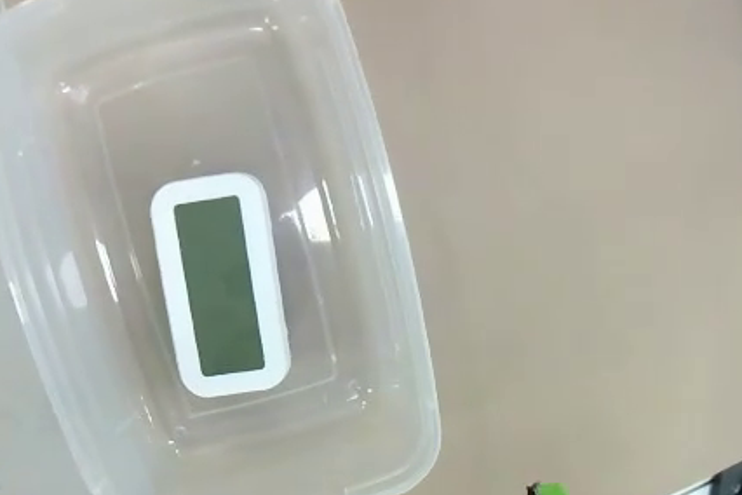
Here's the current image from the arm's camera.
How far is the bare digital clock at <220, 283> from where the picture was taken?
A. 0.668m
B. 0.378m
B
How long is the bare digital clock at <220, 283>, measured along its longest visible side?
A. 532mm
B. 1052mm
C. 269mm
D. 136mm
D
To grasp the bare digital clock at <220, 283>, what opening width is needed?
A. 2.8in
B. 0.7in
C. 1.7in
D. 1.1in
A
